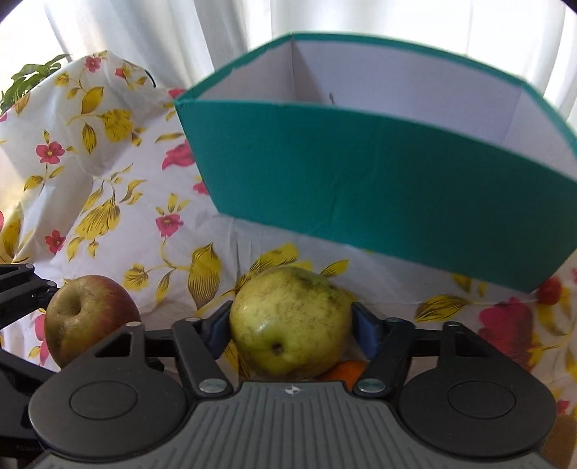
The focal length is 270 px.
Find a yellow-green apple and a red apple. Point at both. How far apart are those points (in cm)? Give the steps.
Yellow-green apple: at (291, 321), depth ≈ 9.6 cm
Red apple: at (91, 306), depth ≈ 11.1 cm
Gap in the image plane ≈ 10.7 cm
Depth gap = 11.1 - 9.6 = 1.5 cm
Straight-line distance = √(gap in the image plane² + depth gap²) = √(10.7² + 1.5²) = 10.8 cm
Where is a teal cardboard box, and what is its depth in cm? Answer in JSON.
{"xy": [423, 155], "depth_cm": 11.1}
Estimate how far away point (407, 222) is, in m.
0.151
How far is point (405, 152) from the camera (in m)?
0.114
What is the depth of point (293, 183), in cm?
16.3
